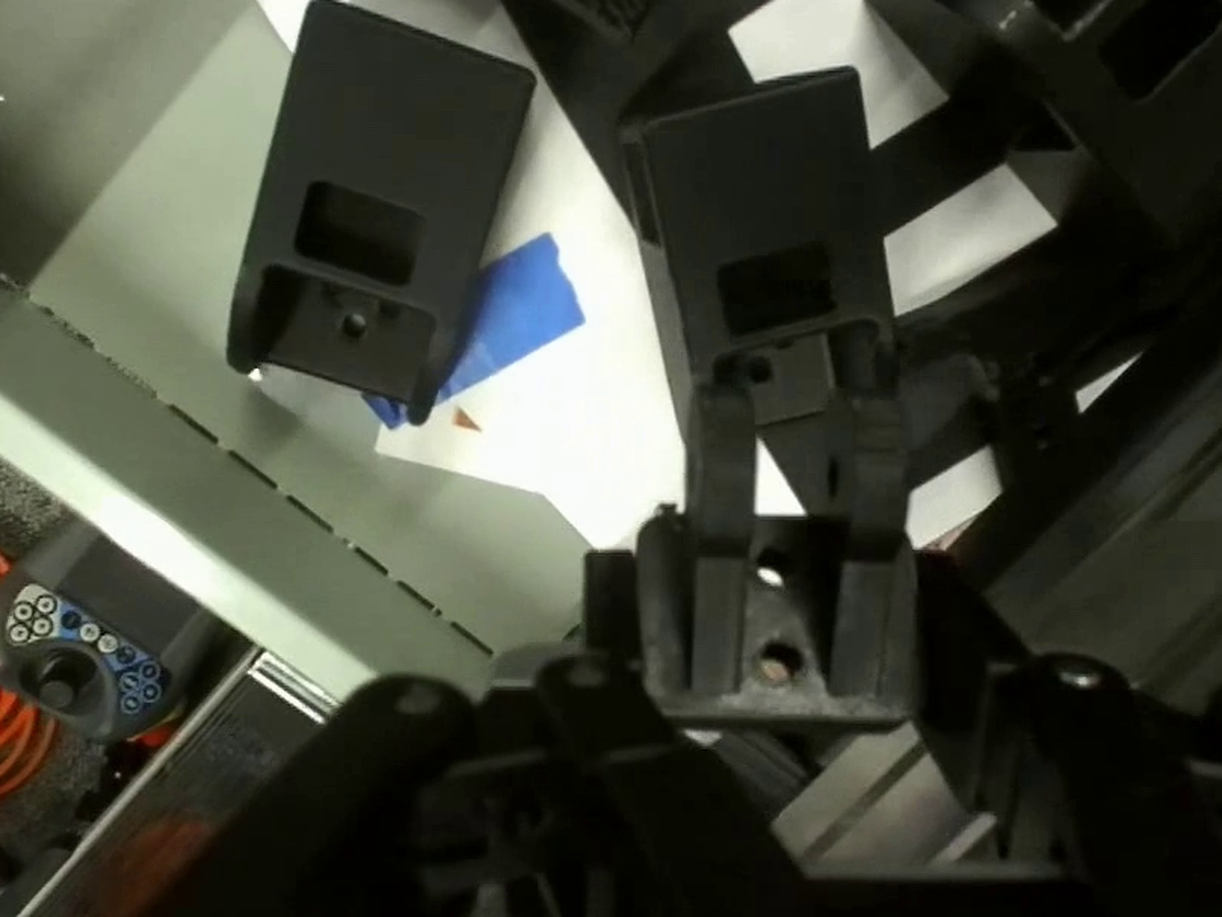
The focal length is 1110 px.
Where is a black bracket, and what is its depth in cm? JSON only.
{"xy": [404, 108], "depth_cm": 21.3}
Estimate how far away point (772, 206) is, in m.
0.225
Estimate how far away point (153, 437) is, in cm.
25.1
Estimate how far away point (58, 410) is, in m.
0.227
